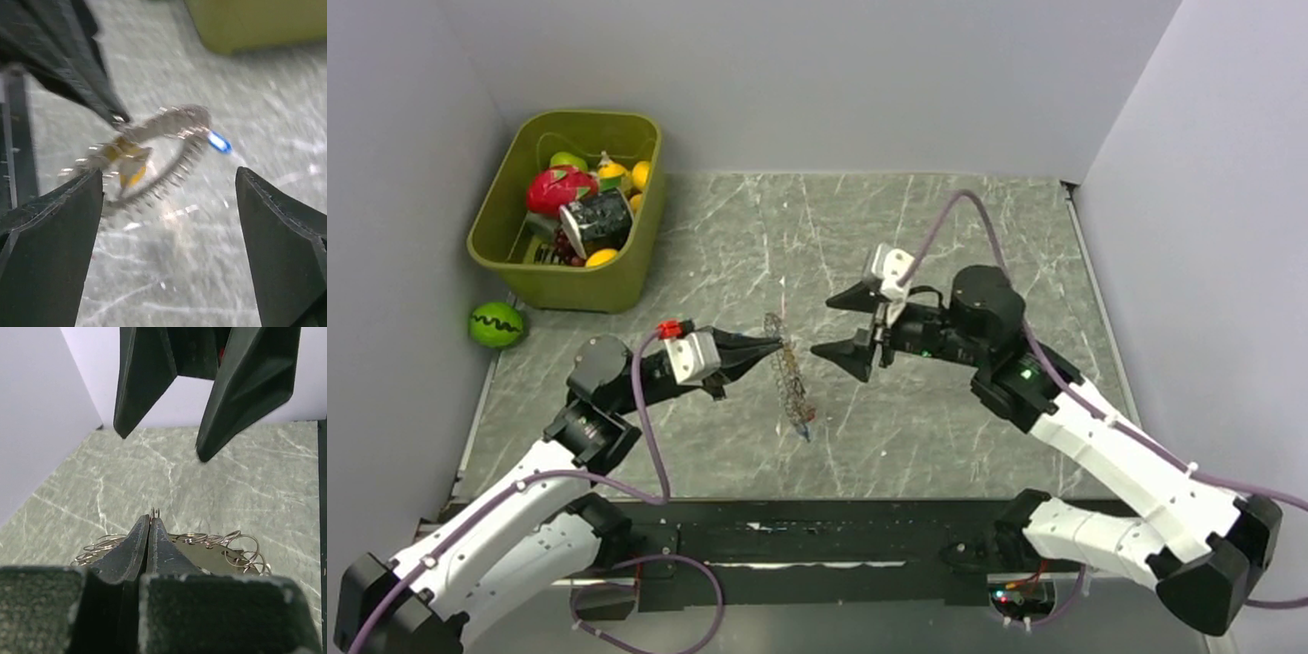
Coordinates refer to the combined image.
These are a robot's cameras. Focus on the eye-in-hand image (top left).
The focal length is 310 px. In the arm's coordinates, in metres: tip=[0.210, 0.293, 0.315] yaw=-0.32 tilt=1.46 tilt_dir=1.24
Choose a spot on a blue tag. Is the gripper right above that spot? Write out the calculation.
Blue tag: at (218, 142)
Spot straight below the gripper: (156, 277)
Gap right in the picture ≈ 0.093 m
Gap up in the picture ≈ 0.203 m
Picture right, in the arm's axes = (cos(yaw), sin(yaw)) = (cos(-0.32), sin(-0.32)) = (0.949, -0.315)
Picture up, in the arm's axes = (-sin(yaw), cos(yaw)) = (0.315, 0.949)
Move = gap right × picture right + gap up × picture up = 0.093 × (0.949, -0.315) + 0.203 × (0.315, 0.949) = (0.152, 0.163) m
Target = tip + move = (0.210, 0.293) + (0.152, 0.163) = (0.362, 0.456) m
Distance to move = √(0.152² + 0.163²) = 0.223 m
Lined up (within 0.02 m)? 0.223 ≥ 0.02, so no
